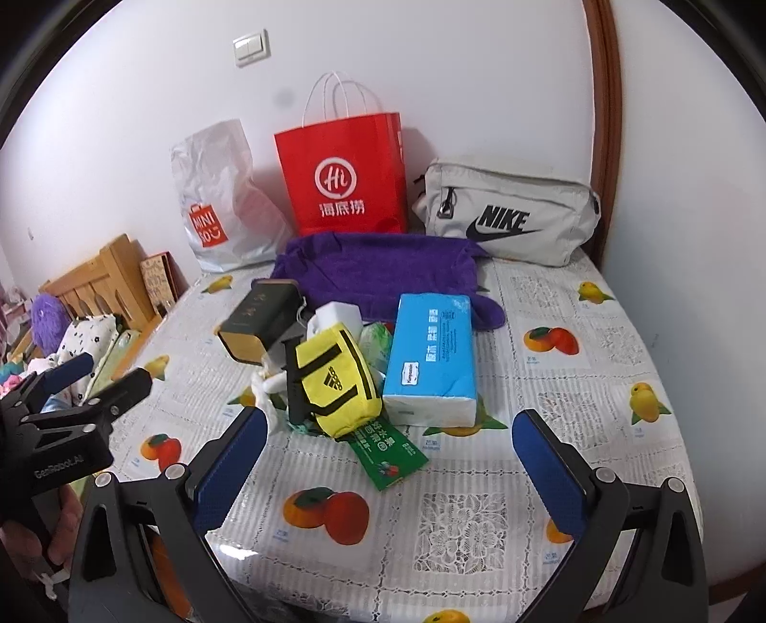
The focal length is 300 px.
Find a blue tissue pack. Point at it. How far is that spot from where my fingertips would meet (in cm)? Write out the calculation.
Where the fingertips would meet: pixel (391, 407), depth ~ 12.9 cm
Blue tissue pack: pixel (429, 388), depth ~ 26.1 cm
Ahead = object depth - fingertip depth = 26.1 - 12.9 = 13.2 cm
Right of the fingertips ~ 3.6 cm
Down from the fingertips ~ 2.0 cm
Total distance = sqrt(ahead**2 + right**2 + down**2) = sqrt(13.2**2 + 3.6**2 + 2.0**2) = 13.8 cm
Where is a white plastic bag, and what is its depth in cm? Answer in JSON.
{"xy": [232, 225], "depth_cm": 50.2}
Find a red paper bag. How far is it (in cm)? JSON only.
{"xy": [341, 167], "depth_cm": 49.0}
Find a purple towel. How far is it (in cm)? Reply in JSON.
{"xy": [368, 271], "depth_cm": 52.1}
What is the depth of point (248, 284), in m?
0.544
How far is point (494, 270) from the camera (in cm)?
49.4
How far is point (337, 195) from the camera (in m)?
0.531
